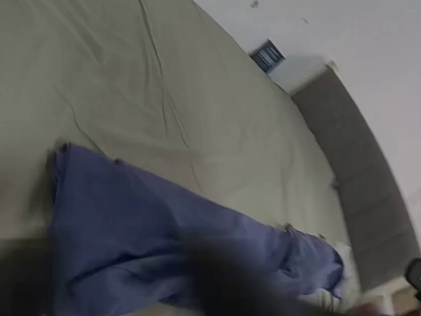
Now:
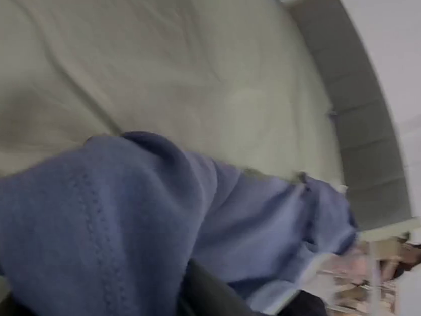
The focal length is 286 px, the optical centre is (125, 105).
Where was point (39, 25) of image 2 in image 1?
[74, 109]
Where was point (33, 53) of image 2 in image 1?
[71, 121]
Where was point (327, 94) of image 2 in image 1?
[332, 168]
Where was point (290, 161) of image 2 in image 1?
[276, 214]
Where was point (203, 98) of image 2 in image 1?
[175, 158]
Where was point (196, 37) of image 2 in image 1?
[173, 121]
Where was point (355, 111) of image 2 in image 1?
[359, 178]
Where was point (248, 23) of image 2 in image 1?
[232, 111]
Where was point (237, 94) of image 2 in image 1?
[209, 160]
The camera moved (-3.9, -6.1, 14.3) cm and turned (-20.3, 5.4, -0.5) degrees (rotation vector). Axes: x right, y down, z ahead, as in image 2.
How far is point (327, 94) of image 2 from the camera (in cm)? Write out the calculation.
Same point in image 1: (332, 168)
Lens distortion: too large to triangulate
Estimated depth: about 102.7 cm
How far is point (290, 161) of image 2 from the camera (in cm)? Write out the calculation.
Same point in image 1: (276, 214)
Lens distortion: too large to triangulate
Estimated depth: about 43.5 cm
